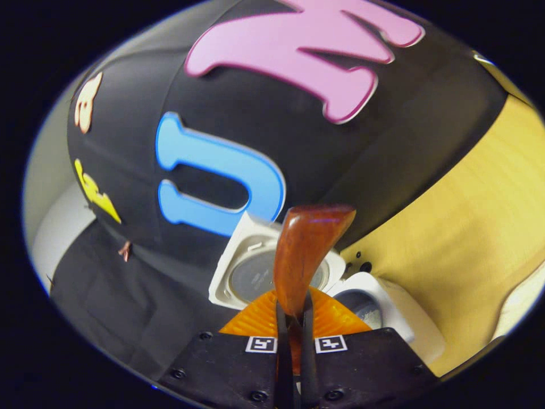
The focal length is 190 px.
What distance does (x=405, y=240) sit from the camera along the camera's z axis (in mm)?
396

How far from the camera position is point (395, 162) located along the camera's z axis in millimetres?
300

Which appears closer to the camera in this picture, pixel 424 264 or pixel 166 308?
pixel 424 264

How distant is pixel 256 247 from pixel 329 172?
0.20 meters

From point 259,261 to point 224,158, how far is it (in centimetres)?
21.0

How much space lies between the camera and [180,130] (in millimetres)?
275

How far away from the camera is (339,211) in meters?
0.08

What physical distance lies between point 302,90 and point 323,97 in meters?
0.03

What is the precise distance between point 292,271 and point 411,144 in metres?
0.36

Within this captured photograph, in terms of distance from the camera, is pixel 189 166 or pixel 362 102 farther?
pixel 189 166

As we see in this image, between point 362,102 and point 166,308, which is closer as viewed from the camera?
point 362,102

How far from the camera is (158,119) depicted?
25.8cm

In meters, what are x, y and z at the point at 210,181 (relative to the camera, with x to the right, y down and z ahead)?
(-0.125, -0.053, 0.351)

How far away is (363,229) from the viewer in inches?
19.48

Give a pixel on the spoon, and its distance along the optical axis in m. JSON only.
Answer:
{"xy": [305, 250], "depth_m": 0.083}

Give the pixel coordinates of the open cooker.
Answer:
(384, 307)

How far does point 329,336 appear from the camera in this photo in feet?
0.21

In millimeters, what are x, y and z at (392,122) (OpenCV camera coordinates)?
(205, -167, 237)

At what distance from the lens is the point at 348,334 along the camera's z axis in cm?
5.9
